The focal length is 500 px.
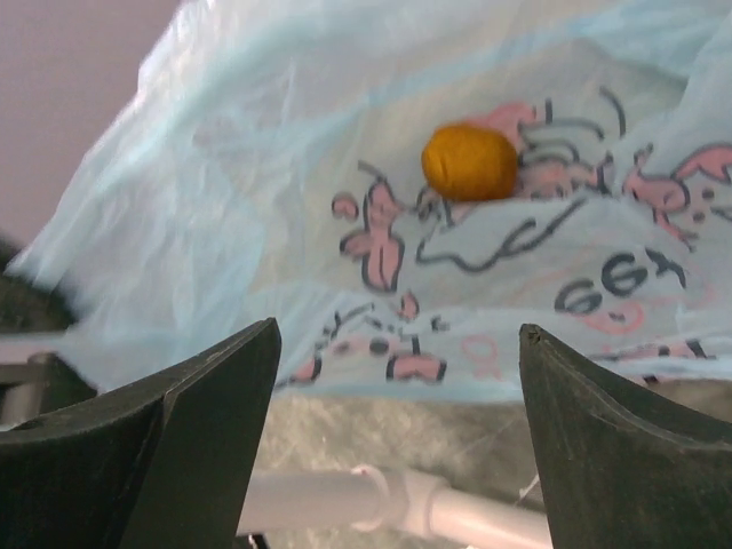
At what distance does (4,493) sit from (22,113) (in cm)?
58.6

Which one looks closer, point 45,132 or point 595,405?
point 595,405

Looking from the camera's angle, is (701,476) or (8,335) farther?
(8,335)

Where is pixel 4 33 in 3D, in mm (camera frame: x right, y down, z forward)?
(-328, -220, 483)

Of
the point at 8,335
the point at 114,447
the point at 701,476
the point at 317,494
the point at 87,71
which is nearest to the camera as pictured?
the point at 701,476

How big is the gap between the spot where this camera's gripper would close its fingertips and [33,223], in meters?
0.589

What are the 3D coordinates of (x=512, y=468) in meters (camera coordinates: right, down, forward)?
(0.084, 0.111, 0.277)

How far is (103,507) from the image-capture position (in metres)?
0.071

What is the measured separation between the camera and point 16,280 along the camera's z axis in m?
0.128

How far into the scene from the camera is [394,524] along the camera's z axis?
0.281 meters

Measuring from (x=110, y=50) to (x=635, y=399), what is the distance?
0.595 metres

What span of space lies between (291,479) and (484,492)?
11.4 centimetres

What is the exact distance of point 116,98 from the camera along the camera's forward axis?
0.556 m

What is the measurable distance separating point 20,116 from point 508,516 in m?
0.574

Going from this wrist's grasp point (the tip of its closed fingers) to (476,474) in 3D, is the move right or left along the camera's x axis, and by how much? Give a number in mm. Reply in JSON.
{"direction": "right", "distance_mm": 56}

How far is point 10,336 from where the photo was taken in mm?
137

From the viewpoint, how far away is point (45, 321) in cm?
13.4

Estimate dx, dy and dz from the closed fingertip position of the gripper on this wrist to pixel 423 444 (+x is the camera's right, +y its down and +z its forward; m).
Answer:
(0.028, 0.091, 0.167)

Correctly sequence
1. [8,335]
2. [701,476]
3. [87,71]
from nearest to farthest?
[701,476], [8,335], [87,71]

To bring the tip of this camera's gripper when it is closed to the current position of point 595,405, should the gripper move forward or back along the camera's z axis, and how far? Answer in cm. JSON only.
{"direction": "back", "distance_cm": 6.7}

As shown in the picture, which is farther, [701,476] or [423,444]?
[423,444]

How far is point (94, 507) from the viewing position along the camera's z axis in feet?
0.227

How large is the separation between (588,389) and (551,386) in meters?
0.021

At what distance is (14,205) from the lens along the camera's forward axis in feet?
1.871

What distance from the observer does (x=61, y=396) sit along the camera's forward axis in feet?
1.181

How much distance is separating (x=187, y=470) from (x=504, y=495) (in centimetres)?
23.0

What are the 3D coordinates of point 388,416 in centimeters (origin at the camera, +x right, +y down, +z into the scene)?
(1.6, 9.7, 33.9)
